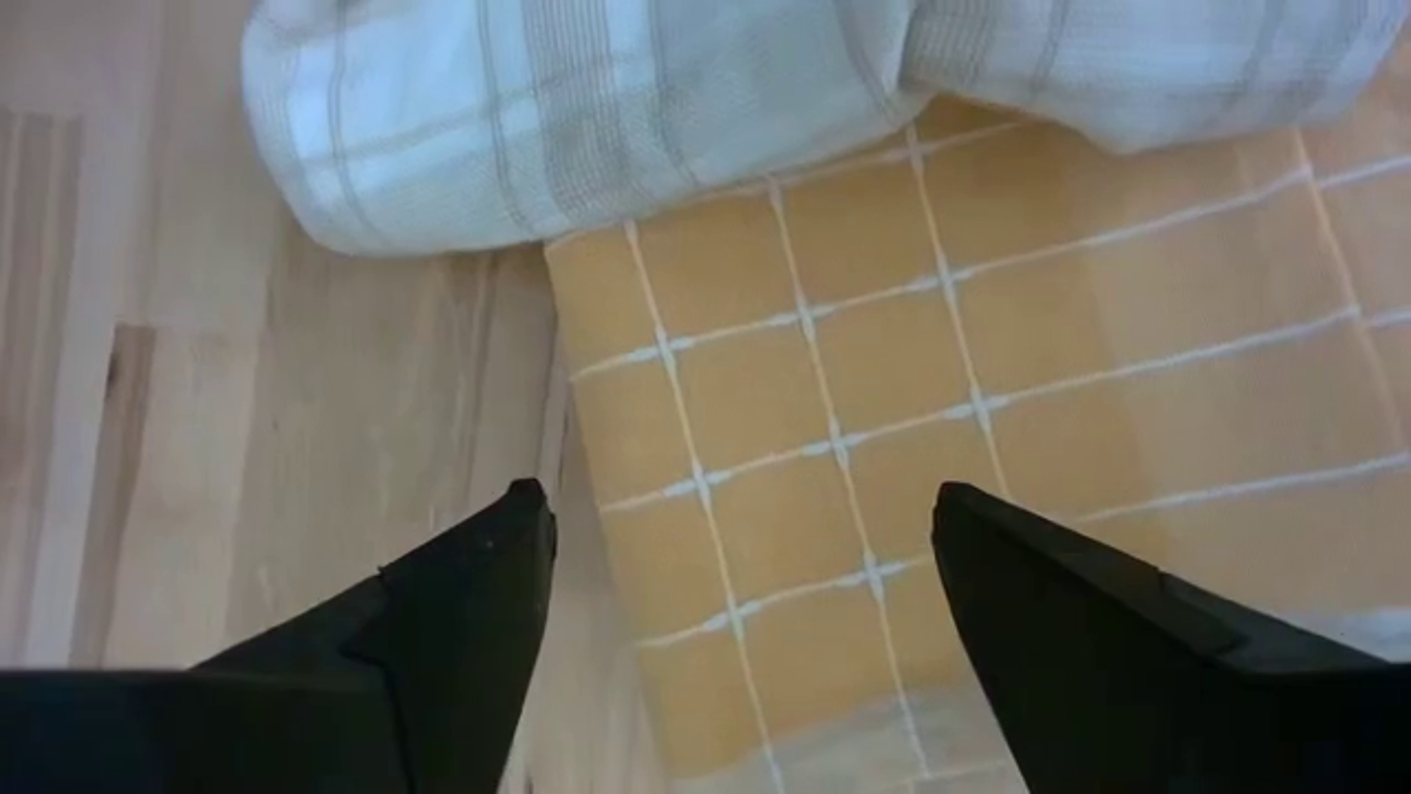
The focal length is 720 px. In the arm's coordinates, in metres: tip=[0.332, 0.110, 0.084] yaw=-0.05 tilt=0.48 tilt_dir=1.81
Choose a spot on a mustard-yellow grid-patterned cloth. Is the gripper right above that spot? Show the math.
Mustard-yellow grid-patterned cloth: at (927, 398)
Going straight down, the gripper lands at: (784, 502)
Gap right in the image ≈ 0.035 m
Gap up in the image ≈ 0.025 m
Image right, in the arm's axes = (cos(yaw), sin(yaw)) = (cos(-0.05), sin(-0.05)) = (0.999, -0.050)
Image up, in the arm's axes = (-sin(yaw), cos(yaw)) = (0.050, 0.999)
Move = gap right * image right + gap up * image up = 0.035 * (0.999, -0.050) + 0.025 * (0.050, 0.999) = (0.036, 0.023) m
Goal = tip + move = (0.332, 0.110) + (0.036, 0.023) = (0.368, 0.133) m
Distance to move = sqrt(0.036^2 + 0.023^2) = 0.043 m
Lined up (within 0.02 m)? 0.043 >= 0.02, so no
